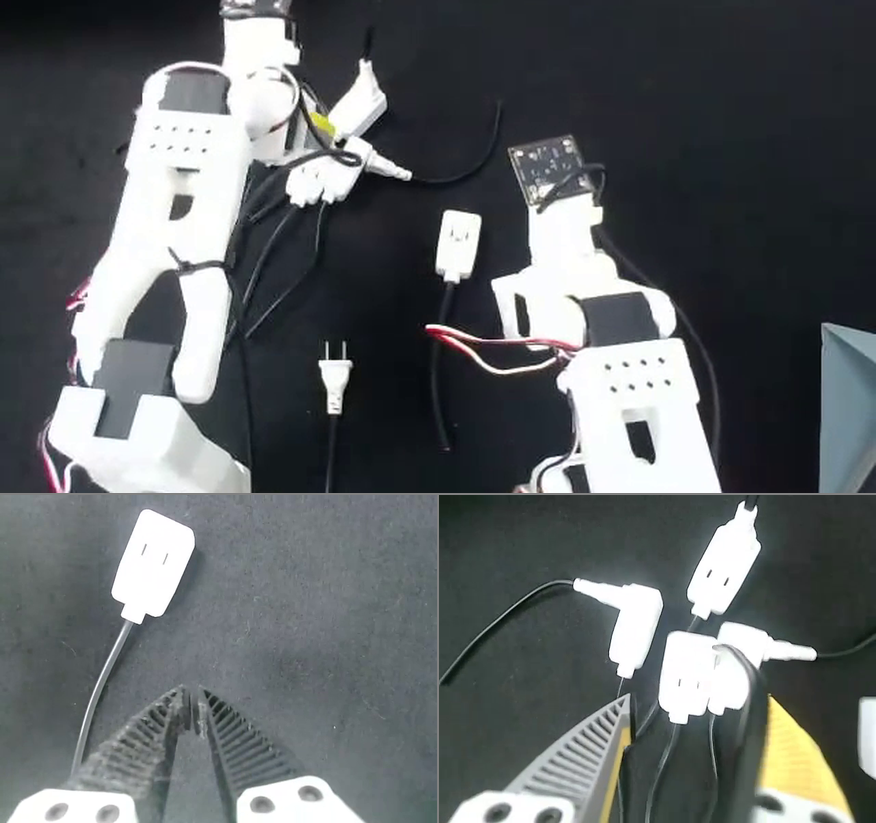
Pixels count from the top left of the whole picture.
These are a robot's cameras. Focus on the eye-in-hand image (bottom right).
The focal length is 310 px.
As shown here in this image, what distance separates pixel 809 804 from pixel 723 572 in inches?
5.54

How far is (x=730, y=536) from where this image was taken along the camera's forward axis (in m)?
0.181

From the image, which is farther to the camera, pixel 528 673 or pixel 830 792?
pixel 528 673

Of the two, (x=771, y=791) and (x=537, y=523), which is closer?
(x=771, y=791)

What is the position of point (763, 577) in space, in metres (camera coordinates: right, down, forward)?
(0.074, -0.051, 0.204)

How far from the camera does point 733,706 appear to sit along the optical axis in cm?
18.6

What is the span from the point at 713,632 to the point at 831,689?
8.3 centimetres

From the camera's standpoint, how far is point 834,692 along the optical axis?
0.656 feet

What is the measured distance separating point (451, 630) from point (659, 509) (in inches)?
6.48

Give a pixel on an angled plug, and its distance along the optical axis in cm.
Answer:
[749, 640], 17.5 cm

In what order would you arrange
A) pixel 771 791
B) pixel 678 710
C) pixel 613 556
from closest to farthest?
pixel 771 791, pixel 678 710, pixel 613 556

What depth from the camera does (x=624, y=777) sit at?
0.678ft

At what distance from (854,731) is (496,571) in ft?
0.853

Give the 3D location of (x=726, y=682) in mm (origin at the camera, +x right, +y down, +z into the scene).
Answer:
(44, 16, 182)

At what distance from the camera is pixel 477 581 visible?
21.5 centimetres

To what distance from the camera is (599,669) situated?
20.9 cm

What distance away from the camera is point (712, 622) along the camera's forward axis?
205mm

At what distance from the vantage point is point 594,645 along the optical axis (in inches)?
8.24
